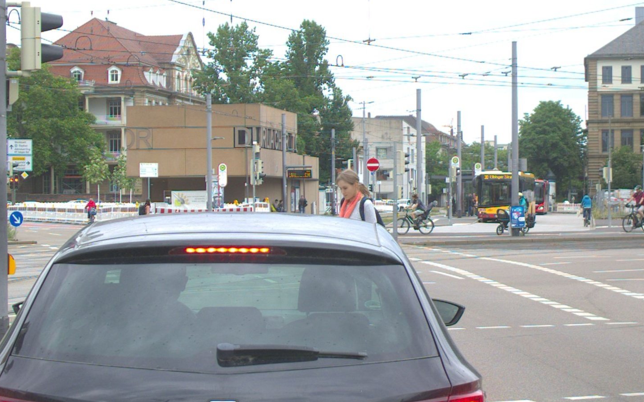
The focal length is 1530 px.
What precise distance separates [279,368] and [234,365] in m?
0.13

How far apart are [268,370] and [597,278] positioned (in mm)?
25690

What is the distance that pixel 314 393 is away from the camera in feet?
14.0

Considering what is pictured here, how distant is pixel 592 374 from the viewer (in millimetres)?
13954

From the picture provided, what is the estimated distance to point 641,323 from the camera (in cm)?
2042

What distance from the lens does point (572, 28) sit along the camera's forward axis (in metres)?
36.5

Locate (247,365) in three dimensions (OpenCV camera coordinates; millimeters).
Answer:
(-208, 452, 4239)

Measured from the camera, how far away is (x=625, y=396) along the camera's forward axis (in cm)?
1240

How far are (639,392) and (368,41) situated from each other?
26671 mm

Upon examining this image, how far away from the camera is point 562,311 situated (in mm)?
22024

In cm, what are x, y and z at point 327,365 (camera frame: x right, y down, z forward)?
(1, 47, 437)

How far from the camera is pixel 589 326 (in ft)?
64.3

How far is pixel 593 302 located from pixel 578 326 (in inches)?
170

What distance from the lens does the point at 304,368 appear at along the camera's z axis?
4.32 metres

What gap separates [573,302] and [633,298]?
146 cm

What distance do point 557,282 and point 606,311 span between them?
6.33 m

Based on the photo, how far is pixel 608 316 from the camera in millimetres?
21193

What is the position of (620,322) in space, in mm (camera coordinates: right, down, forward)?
(3956, 1602, 20333)
